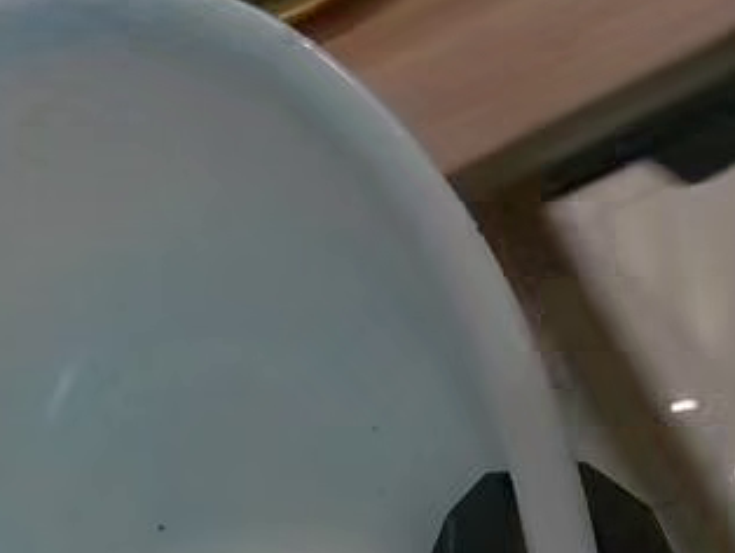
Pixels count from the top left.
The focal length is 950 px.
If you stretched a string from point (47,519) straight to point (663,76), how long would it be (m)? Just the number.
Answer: 0.290
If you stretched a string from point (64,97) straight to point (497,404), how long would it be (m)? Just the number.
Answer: 0.071
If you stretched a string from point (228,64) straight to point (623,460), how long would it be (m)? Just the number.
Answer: 0.536
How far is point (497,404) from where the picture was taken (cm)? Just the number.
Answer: 7.7
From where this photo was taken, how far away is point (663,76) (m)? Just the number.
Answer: 0.358
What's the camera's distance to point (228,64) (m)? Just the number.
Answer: 0.098
